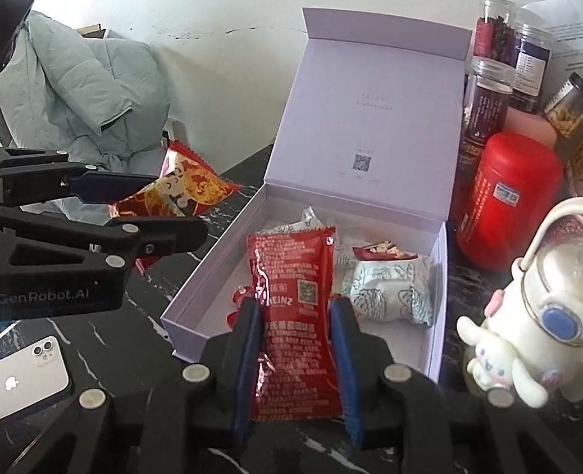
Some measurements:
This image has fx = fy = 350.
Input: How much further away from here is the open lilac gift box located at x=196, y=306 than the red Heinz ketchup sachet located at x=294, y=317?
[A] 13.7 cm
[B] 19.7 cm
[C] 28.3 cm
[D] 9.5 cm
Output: [B]
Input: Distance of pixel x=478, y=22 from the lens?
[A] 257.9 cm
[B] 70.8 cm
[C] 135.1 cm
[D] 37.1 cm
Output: [D]
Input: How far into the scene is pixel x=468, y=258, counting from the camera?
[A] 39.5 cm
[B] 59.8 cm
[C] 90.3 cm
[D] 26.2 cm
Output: [A]
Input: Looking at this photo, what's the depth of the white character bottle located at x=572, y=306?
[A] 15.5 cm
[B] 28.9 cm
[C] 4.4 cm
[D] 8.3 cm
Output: [A]
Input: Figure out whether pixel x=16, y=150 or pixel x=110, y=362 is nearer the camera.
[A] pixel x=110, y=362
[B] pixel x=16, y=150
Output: [B]
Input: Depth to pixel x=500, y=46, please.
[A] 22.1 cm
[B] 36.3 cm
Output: [B]
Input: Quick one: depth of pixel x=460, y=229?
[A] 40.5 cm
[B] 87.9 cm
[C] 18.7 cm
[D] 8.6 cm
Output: [A]
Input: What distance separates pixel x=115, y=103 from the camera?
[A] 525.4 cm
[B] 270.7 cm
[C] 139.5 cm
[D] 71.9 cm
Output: [D]
